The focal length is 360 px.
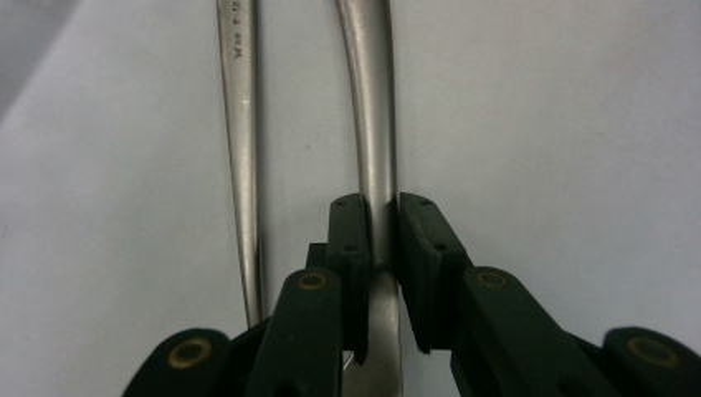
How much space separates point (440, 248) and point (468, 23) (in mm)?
83

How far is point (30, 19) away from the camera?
116 millimetres

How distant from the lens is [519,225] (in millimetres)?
113

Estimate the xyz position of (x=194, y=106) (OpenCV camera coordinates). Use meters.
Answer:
(-0.050, -0.030, 0.115)

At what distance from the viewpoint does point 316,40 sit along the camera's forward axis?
11.6cm

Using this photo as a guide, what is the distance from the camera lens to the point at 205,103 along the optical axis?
115 millimetres

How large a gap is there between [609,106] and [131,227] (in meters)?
0.16

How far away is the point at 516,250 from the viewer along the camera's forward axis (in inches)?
4.43

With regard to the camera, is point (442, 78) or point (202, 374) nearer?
point (202, 374)

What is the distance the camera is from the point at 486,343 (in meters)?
0.05

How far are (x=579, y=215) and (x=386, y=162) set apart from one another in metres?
0.07

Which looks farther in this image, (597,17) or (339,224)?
(597,17)

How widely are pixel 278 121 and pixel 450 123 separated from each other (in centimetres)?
5.5

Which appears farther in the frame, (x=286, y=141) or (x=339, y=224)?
(x=286, y=141)

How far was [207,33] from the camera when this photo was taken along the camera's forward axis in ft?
0.38

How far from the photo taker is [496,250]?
11.3 centimetres

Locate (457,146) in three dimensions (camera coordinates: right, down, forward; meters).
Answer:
(0.034, -0.017, 0.114)

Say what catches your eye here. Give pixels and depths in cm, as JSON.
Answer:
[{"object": "steel knife", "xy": [374, 156], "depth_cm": 9.9}]
